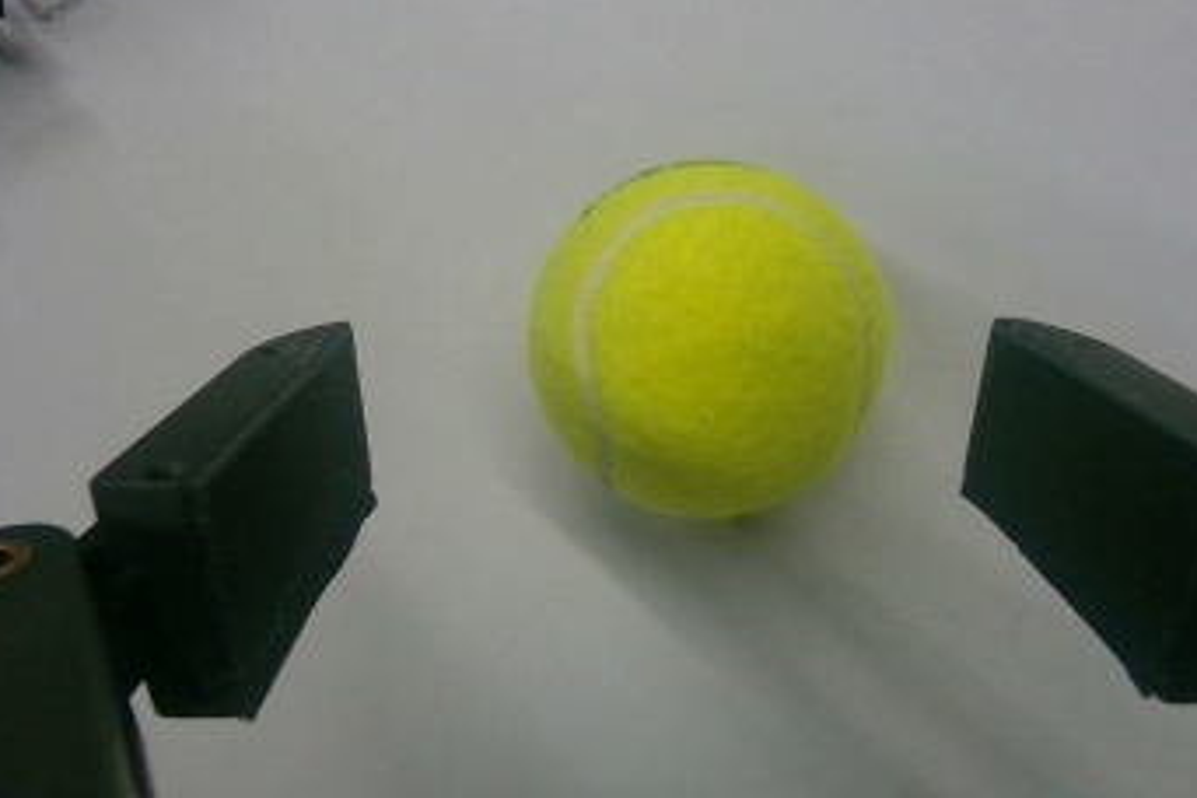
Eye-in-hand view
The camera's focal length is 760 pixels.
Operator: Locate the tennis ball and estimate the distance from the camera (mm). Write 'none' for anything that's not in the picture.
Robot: (712, 337), 111 millimeters
